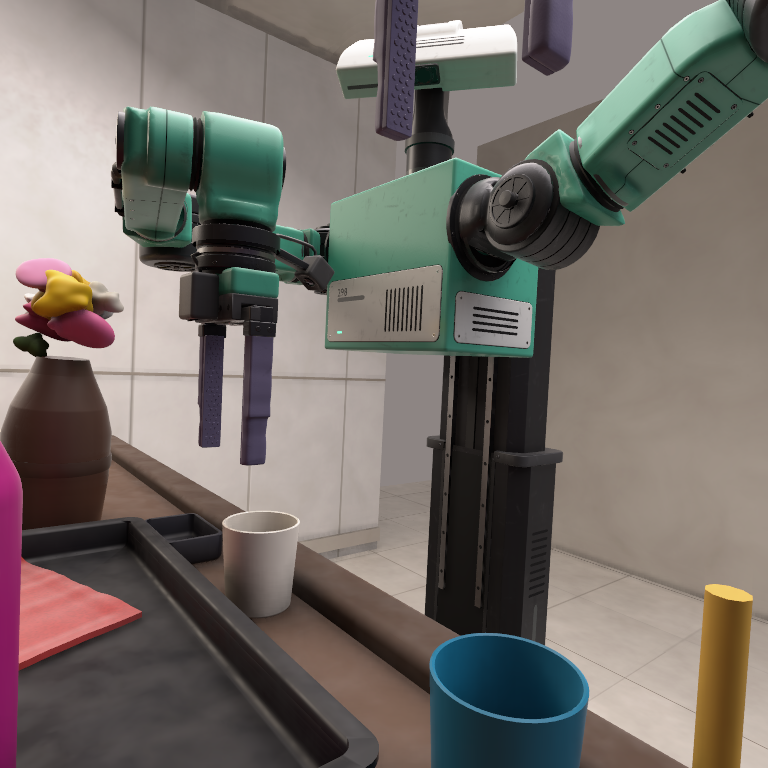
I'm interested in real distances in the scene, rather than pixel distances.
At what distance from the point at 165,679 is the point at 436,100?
0.678 meters

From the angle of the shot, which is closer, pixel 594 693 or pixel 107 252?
pixel 594 693

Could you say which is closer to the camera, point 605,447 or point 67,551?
point 67,551

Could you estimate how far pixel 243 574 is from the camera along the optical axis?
1.419 ft

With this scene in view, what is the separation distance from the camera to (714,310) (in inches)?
95.85

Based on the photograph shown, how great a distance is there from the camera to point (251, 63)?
2.318 m

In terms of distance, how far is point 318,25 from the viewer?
2360 millimetres

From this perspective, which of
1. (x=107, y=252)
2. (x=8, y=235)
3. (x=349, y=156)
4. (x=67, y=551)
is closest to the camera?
(x=67, y=551)

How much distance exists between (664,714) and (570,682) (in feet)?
5.760

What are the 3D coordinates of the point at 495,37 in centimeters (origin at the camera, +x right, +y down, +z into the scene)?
(13.1, -40.6, 63.5)

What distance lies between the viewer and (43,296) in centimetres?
56.0

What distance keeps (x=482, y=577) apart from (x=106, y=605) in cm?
51.3

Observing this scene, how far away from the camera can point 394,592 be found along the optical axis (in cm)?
235.9

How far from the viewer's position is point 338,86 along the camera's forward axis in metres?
2.591

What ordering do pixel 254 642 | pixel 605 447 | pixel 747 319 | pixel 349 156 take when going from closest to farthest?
pixel 254 642
pixel 747 319
pixel 349 156
pixel 605 447

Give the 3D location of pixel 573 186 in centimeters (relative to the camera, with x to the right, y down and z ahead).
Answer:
(17.0, -17.7, 48.6)

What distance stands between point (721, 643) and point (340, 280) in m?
0.625

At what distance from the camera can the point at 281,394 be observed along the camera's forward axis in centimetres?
249.9

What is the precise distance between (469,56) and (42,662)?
704 mm

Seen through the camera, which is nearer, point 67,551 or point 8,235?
point 67,551

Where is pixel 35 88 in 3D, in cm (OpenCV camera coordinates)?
(-119.1, -101.0, 185.0)

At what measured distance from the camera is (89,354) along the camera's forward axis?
200.0 centimetres

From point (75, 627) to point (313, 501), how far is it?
229.3 centimetres
